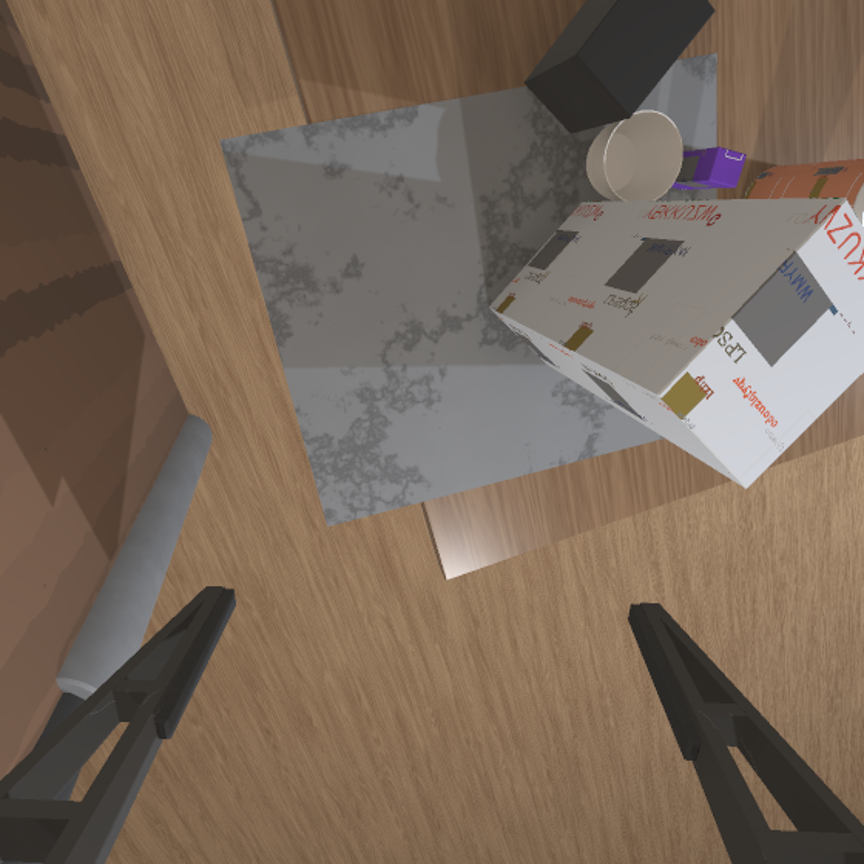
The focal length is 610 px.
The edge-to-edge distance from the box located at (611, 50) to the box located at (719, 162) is 7.3 cm.
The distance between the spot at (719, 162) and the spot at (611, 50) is 12.1 cm.
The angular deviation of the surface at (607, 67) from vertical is 90°.
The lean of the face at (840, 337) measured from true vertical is 90°.
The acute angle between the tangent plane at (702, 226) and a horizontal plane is 90°.
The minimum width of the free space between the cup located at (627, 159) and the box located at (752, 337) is 0.5 cm.
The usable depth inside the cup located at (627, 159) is 4.7 cm.
